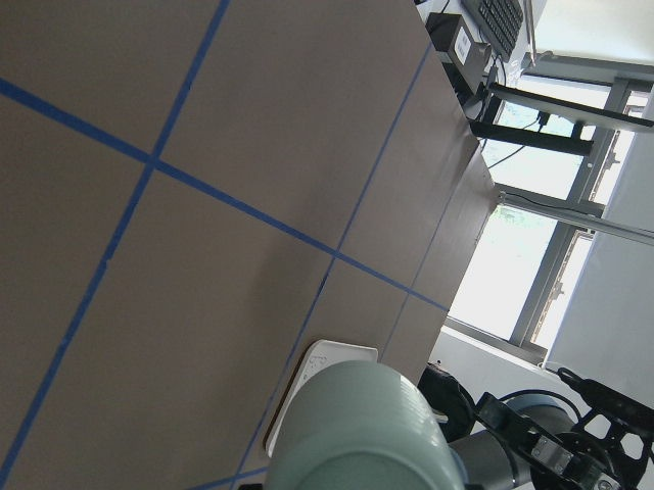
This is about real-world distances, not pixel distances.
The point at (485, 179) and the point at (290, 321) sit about 81.7 cm from each other.
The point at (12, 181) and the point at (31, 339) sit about 14.2 cm from each other.
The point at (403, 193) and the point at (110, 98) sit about 61.1 cm from each other.
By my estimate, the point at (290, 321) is 73.8 cm from the camera.
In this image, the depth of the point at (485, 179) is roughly 131.2 cm.
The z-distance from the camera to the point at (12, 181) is 35.4 cm.
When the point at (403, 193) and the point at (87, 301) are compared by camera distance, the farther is the point at (403, 193).
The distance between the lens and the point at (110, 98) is 39.3 cm.
